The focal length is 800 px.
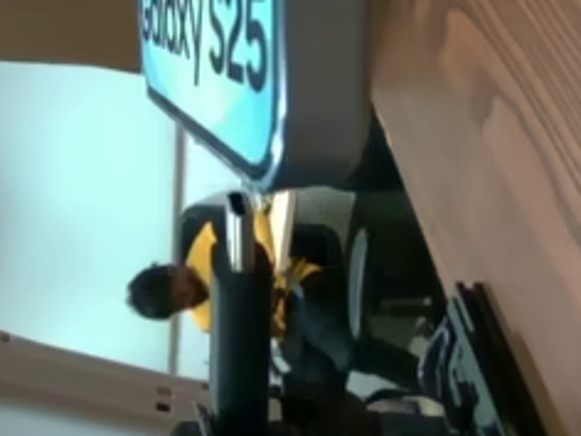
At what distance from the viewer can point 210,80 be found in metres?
0.08

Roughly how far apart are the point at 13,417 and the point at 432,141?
43.4 centimetres

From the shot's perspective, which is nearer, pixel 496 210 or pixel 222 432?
pixel 222 432

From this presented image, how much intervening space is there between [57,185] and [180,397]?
7.929 feet

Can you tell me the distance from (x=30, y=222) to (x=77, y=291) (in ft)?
1.05

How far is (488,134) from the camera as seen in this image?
1.872 ft

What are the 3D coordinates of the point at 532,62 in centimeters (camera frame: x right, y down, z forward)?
(14.9, -9.7, 49.8)

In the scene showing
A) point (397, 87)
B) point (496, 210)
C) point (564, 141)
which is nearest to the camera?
point (564, 141)

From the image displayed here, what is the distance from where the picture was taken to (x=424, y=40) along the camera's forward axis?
0.71 m

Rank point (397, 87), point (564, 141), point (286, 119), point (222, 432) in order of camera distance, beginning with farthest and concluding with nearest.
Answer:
point (397, 87) → point (564, 141) → point (222, 432) → point (286, 119)

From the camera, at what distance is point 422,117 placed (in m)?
0.72

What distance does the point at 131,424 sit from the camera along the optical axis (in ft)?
1.33

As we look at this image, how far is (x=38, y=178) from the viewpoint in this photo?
2.70 metres

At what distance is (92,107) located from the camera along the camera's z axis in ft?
8.48

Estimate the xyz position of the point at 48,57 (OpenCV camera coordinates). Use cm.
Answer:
(-26.3, -17.4, 84.2)

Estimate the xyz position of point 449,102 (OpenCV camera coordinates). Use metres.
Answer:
(0.128, -0.095, 0.654)

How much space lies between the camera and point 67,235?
2814 millimetres

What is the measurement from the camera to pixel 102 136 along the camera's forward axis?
263.9cm

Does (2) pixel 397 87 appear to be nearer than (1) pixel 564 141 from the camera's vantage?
No

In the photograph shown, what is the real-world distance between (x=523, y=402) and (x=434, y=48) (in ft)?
1.06

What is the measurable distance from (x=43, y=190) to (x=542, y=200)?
8.071ft

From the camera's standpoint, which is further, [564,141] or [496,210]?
[496,210]

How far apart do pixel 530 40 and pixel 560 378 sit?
0.20m
